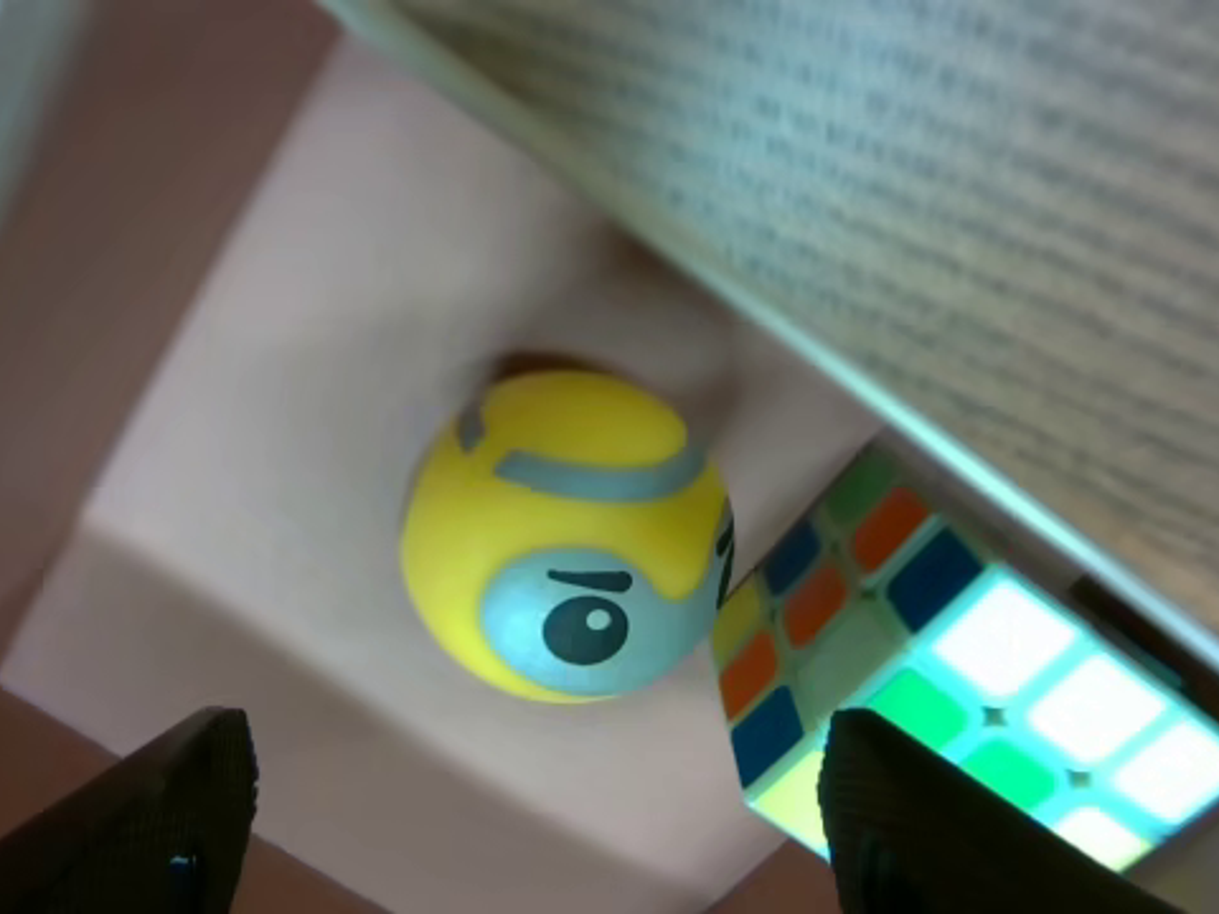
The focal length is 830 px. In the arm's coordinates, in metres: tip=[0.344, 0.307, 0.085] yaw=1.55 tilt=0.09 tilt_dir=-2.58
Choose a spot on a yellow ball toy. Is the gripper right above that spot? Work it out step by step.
Yellow ball toy: at (567, 534)
Spot straight below the gripper: (534, 613)
Error right in the picture ≈ 0.005 m
Error up in the picture ≈ 0.011 m
Picture right, in the arm's axes = (cos(yaw), sin(yaw)) = (cos(1.55), sin(1.55)) = (0.021, 1.000)
Picture up, in the arm's axes = (-sin(yaw), cos(yaw)) = (-1.000, 0.021)
Move = error right × picture right + error up × picture up = 0.005 × (0.021, 1.000) + 0.011 × (-1.000, 0.021) = (-0.011, 0.005) m
New position = tip + move = (0.344, 0.307) + (-0.011, 0.005) = (0.333, 0.312) m
Length of the move = √((-0.011)² + 0.005²) = 0.012 m
Lined up (within 0.02 m)? 0.012 < 0.02, so yes
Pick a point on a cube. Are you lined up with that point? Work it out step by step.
Cube: at (882, 618)
Spot straight below the gripper: (534, 613)
Error right in the picture ≈ 0.056 m
Error up in the picture ≈ -0.005 m
Picture right, in the arm's axes = (cos(yaw), sin(yaw)) = (cos(1.55), sin(1.55)) = (0.021, 1.000)
Picture up, in the arm's axes = (-sin(yaw), cos(yaw)) = (-1.000, 0.021)
Move = error right × picture right + error up × picture up = 0.056 × (0.021, 1.000) + (-0.005) × (-1.000, 0.021) = (0.006, 0.056) m
New position = tip + move = (0.344, 0.307) + (0.006, 0.056) = (0.350, 0.363) m
Length of the move = √(0.006² + 0.056²) = 0.056 m
Lined up (within 0.02 m)? 0.056 ≥ 0.02, so no
